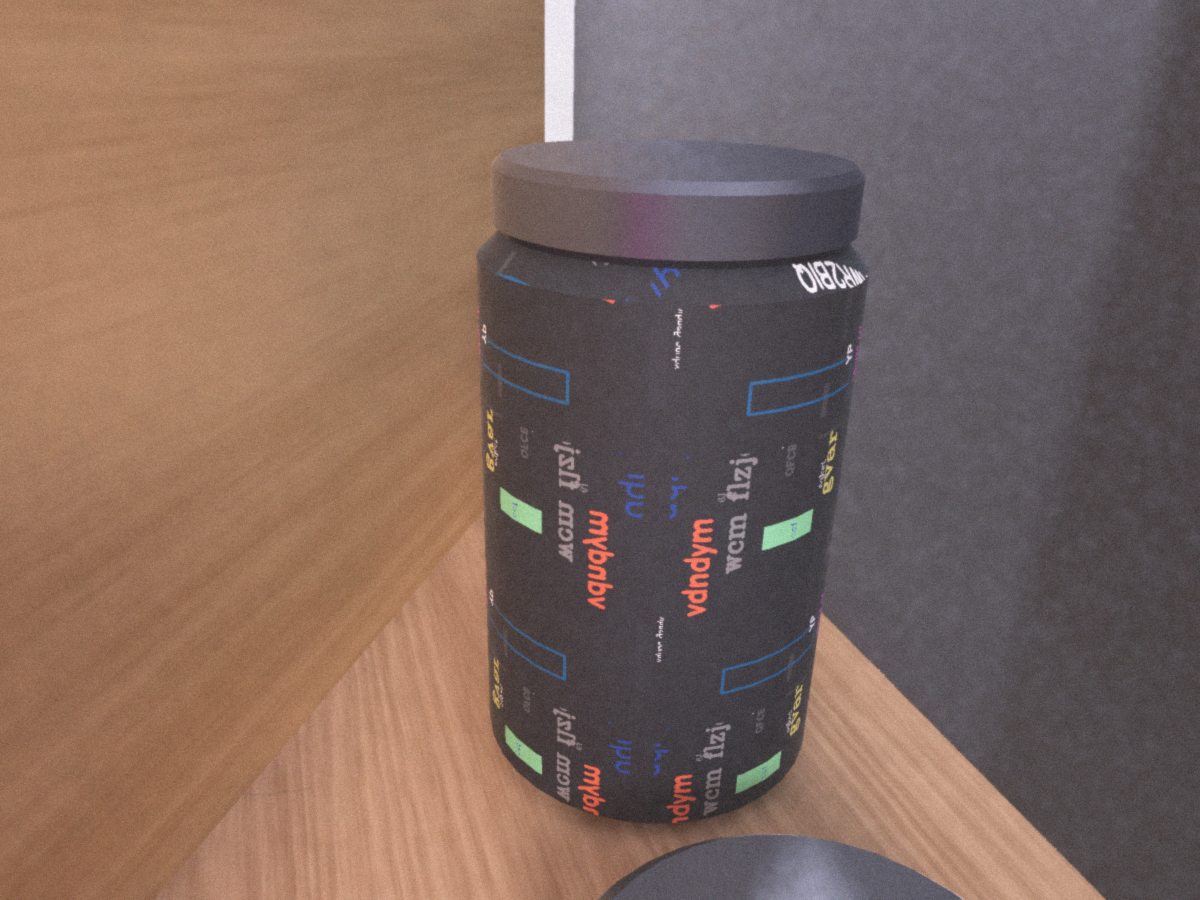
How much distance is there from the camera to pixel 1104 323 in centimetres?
29.1

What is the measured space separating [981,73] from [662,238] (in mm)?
231

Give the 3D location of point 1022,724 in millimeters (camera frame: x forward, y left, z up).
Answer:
(345, -157, -102)

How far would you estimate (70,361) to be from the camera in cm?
15.5

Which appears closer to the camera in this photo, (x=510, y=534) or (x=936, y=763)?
(x=510, y=534)

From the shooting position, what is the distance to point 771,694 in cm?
20.4

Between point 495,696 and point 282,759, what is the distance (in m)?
0.057

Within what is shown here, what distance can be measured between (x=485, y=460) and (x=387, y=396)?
0.075m

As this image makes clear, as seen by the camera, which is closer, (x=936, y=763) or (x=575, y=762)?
(x=575, y=762)

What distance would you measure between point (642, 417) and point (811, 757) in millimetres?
118

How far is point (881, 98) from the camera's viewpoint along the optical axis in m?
0.382

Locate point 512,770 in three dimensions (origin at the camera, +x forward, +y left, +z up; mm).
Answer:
(231, 22, -80)

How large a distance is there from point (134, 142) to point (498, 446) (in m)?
0.086

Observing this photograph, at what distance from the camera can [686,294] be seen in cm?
16.1

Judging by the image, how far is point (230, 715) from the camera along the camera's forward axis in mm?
212

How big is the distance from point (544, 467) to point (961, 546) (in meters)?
0.242

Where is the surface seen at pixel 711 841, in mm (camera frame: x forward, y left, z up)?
(168, -20, -71)

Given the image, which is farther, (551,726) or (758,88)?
(758,88)

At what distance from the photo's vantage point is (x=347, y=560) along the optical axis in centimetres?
25.7

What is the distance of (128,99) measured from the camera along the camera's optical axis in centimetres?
16.0

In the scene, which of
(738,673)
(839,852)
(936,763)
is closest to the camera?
(839,852)

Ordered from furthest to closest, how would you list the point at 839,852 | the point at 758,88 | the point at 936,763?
the point at 758,88
the point at 936,763
the point at 839,852

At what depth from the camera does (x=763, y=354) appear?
0.167 meters
